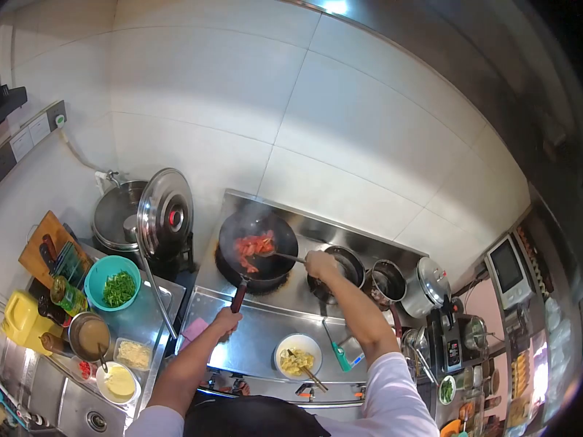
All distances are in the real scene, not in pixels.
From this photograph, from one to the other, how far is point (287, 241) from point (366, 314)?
1.678 feet

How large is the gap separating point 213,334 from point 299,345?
0.42 meters

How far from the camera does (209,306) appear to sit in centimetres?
81.2

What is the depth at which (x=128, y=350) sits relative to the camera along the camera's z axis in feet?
1.65

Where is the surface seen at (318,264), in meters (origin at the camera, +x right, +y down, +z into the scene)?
(0.076, 0.126, 0.611)

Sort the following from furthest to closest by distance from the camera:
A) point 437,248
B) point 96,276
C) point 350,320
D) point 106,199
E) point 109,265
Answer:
point 437,248 > point 106,199 > point 109,265 > point 96,276 > point 350,320

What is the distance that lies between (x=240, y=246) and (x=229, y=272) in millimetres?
143

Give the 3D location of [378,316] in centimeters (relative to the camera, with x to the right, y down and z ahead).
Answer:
(19.5, 21.1, 43.2)

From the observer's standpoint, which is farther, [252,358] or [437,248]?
[437,248]

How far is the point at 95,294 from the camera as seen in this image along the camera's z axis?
0.54 metres

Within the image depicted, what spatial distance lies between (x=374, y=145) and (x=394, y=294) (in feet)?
2.42

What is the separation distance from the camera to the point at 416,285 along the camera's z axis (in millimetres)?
1074

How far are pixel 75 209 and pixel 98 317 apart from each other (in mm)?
509

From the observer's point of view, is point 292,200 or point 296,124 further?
point 292,200

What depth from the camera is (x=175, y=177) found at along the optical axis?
836 mm

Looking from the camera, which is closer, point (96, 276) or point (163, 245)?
point (96, 276)

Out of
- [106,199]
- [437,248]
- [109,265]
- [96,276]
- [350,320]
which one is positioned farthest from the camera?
[437,248]

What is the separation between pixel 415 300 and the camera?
106.3cm

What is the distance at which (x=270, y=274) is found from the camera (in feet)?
3.00

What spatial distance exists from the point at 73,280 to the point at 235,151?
82.5 cm

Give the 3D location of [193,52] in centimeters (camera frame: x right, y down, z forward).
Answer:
(-33.0, -60.8, 58.1)

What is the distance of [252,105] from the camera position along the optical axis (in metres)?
0.73

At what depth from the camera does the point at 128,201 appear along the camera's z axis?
856 mm
